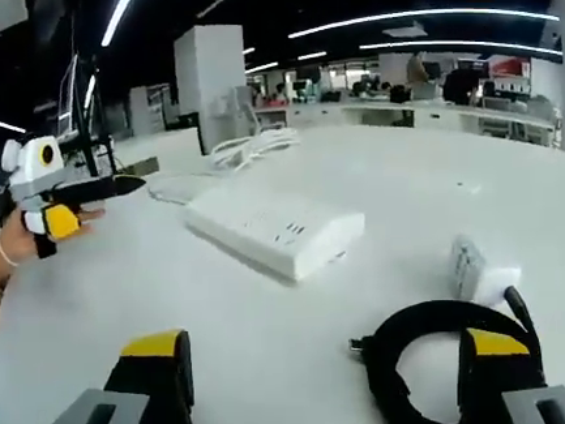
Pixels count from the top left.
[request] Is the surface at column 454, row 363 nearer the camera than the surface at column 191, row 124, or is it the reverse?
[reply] The surface at column 454, row 363
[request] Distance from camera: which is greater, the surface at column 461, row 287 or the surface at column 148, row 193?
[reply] The surface at column 148, row 193
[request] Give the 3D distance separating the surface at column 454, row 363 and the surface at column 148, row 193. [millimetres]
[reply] 570 millimeters
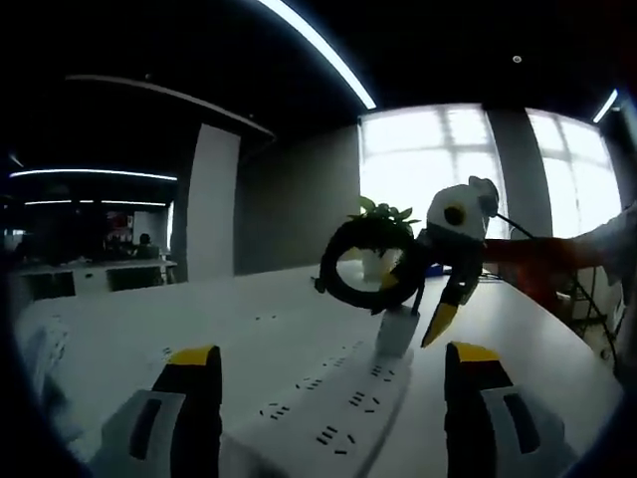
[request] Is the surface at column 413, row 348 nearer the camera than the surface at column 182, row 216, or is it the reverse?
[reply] The surface at column 413, row 348
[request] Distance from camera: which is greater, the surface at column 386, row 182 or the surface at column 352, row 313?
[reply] The surface at column 386, row 182
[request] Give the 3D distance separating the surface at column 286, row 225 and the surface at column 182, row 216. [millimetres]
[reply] 1493 millimeters
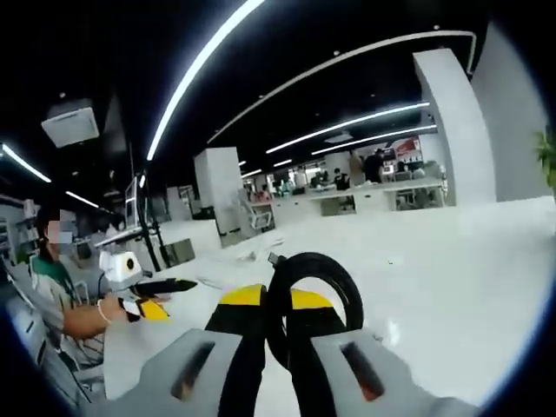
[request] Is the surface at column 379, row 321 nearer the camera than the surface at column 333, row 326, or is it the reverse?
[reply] The surface at column 333, row 326
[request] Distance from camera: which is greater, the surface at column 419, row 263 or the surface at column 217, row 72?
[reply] The surface at column 217, row 72
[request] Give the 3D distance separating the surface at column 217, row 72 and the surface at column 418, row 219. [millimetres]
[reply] 2889 millimeters
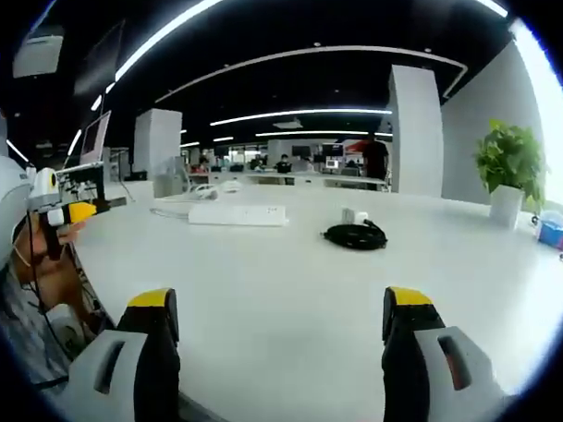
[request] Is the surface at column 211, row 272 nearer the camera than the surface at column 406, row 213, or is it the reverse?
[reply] The surface at column 211, row 272
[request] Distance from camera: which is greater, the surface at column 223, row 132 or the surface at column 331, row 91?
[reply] The surface at column 223, row 132
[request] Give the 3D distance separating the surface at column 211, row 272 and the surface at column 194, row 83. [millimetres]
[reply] 4288 millimeters
